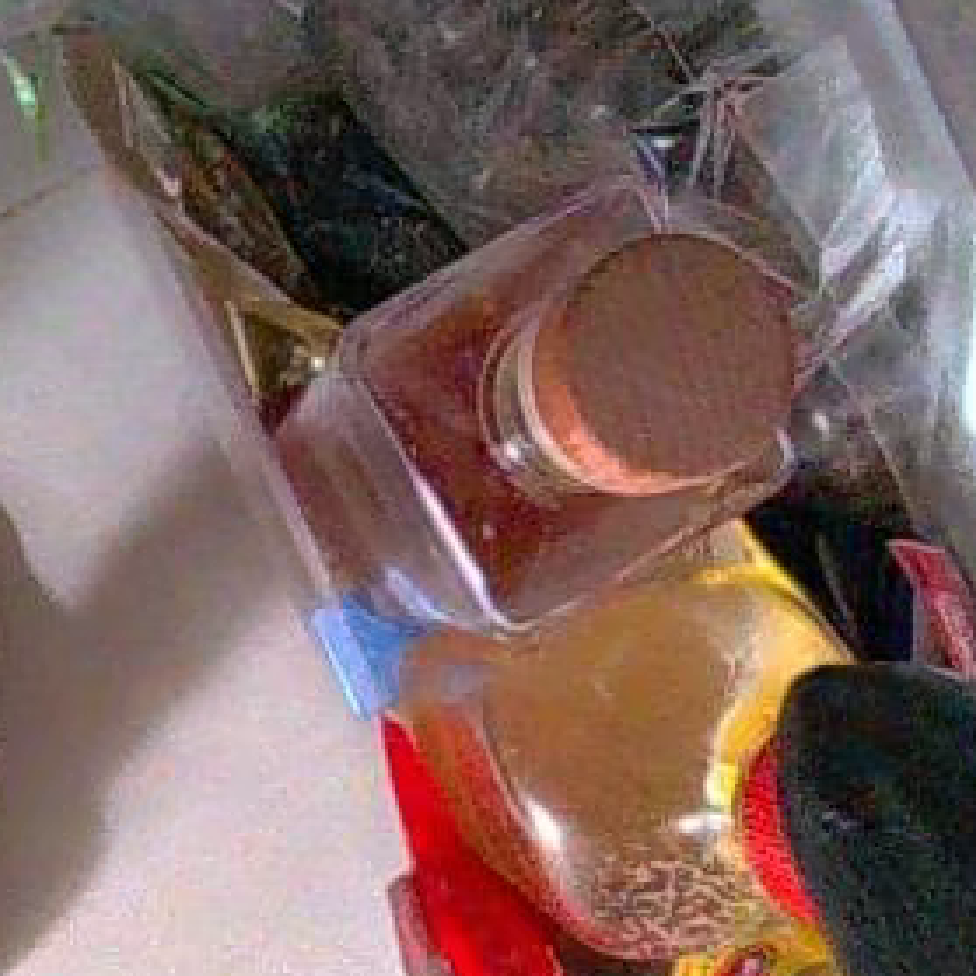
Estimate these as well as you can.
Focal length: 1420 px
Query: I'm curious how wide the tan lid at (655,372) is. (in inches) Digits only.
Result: 1.4
